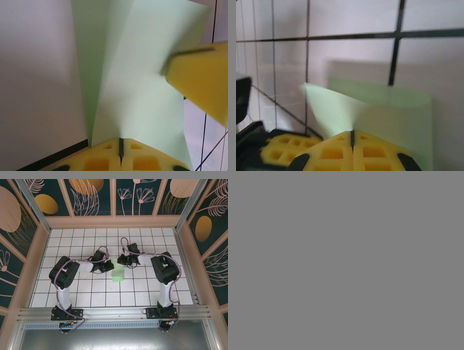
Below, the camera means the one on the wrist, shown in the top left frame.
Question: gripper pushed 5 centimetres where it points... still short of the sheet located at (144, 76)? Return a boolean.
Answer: false

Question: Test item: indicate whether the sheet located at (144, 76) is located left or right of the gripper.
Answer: I'd say right.

